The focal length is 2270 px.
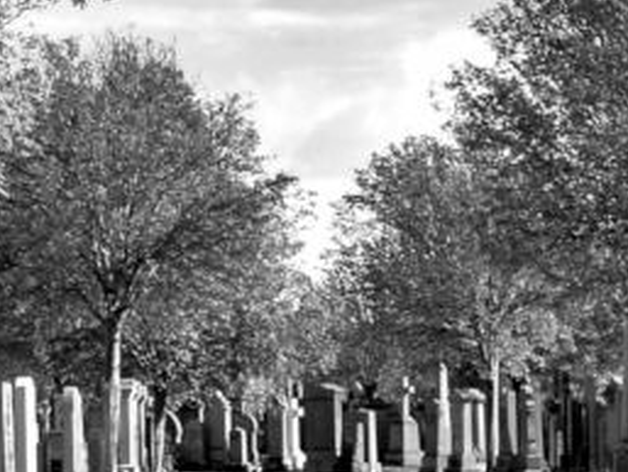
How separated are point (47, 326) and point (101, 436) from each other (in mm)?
8860

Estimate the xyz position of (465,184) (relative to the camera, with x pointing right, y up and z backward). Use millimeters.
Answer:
(4704, 1593, -70405)

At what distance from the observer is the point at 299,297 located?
5466 cm

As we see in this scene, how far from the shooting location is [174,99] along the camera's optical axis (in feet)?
159

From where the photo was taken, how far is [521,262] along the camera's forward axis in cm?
3506

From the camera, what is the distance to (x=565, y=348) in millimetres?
67491

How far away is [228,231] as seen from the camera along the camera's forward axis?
46.5m

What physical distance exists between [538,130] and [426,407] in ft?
111

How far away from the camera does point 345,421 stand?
69253 mm

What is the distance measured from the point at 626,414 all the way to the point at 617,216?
2.86 metres

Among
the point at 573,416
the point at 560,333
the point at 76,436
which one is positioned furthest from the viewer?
the point at 560,333

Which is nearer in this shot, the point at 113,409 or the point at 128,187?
the point at 113,409

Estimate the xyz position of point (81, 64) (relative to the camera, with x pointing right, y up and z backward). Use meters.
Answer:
(-5.08, 3.75, -50.04)

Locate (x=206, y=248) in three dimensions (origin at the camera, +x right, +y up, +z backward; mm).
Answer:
(-2193, -251, -46481)

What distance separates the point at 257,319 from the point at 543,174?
17.3 m

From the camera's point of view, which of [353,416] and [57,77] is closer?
[57,77]

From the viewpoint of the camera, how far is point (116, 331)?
45646mm

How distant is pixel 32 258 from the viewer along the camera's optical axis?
150 feet

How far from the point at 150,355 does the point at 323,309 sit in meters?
19.4

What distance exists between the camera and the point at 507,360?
68856 mm

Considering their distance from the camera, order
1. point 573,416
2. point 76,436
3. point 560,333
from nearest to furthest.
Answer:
point 76,436
point 573,416
point 560,333

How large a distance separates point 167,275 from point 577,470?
9838 millimetres

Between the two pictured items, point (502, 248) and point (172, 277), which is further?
point (172, 277)
